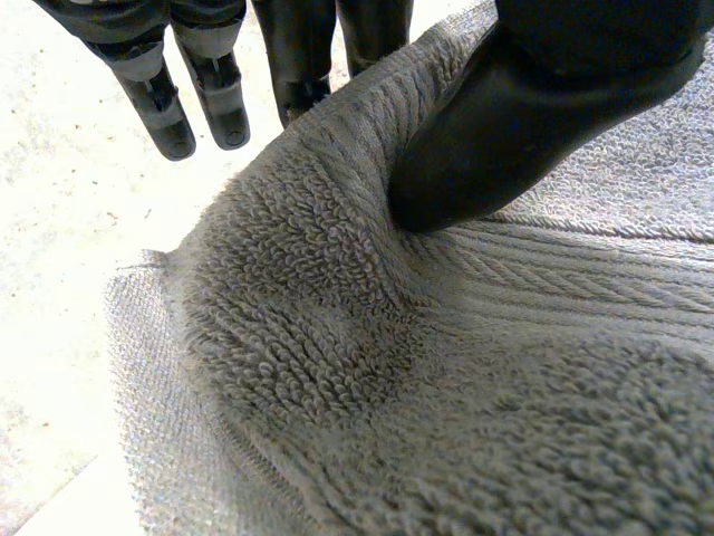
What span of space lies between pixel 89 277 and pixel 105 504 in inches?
8.14

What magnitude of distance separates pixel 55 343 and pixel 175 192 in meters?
0.183

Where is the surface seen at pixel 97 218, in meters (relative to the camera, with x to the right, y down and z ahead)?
(-0.253, -0.052, 0.422)

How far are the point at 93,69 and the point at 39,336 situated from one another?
259mm

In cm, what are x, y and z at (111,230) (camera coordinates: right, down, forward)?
(-24.2, -4.0, 42.7)

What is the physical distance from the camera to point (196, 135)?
0.461 meters

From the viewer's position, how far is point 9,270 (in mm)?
392

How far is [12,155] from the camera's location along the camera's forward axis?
0.392 m

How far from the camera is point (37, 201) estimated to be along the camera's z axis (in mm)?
400

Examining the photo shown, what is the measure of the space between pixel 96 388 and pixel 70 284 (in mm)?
103

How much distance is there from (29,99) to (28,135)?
0.107 feet

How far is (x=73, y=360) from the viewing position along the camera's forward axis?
0.414 metres

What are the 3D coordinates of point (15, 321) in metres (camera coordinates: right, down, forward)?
(-0.312, 0.045, 0.394)

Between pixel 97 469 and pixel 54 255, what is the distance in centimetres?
20.0

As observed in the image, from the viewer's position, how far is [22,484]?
0.397 metres

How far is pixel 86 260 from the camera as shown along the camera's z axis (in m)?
0.418

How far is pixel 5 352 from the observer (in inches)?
15.40

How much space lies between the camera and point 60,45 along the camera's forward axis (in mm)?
407
